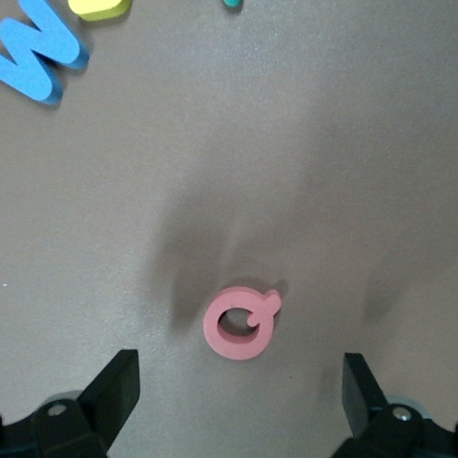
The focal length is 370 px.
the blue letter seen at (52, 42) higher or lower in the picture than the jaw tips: higher
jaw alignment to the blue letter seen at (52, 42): 76 mm left, then 141 mm up
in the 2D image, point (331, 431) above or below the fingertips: below
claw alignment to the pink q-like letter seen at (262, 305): 10 mm right, then 29 mm up
